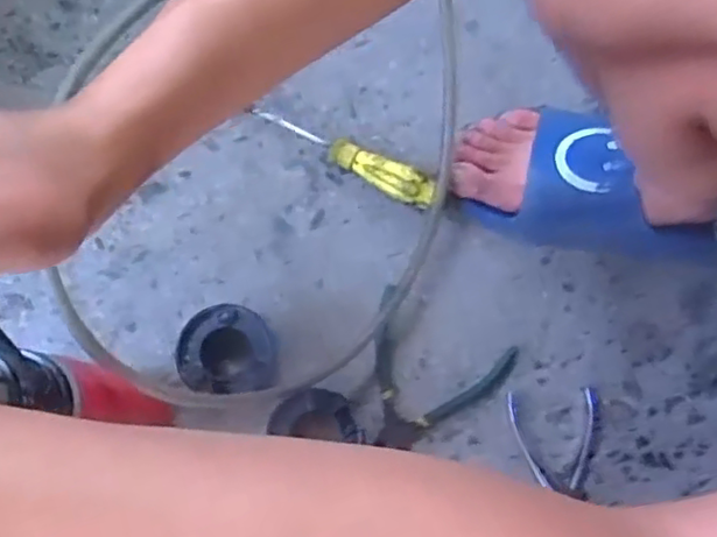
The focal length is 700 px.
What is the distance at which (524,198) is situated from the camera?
60.3 cm

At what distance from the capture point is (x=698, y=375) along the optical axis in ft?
2.07

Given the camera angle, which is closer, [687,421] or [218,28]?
[218,28]

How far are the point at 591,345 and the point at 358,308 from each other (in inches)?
8.38

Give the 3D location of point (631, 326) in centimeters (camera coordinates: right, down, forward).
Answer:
(24.7, 5.3, 63.9)

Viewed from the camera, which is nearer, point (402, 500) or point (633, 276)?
point (402, 500)

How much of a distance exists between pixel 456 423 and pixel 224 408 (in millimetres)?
211

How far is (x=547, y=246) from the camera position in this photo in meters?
0.65

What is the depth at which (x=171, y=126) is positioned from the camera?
278 millimetres

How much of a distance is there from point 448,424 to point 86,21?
0.51 m

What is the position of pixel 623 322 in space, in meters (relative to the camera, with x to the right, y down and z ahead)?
(0.240, 0.049, 0.639)

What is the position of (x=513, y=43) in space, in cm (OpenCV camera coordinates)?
(15.3, -22.2, 69.5)

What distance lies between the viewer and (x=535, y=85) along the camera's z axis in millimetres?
687

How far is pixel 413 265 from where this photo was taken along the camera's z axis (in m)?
0.62

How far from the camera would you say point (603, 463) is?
61.2cm

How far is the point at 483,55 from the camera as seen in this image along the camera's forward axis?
26.89 inches

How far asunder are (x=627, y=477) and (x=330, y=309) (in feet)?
0.97

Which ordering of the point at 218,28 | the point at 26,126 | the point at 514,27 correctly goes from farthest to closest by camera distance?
1. the point at 514,27
2. the point at 218,28
3. the point at 26,126

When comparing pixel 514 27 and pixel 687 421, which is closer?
pixel 687 421

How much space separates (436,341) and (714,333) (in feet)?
0.83

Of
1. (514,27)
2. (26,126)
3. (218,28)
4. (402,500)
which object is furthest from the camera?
(514,27)

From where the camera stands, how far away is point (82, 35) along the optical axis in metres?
0.66

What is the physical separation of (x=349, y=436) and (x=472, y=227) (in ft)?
0.72
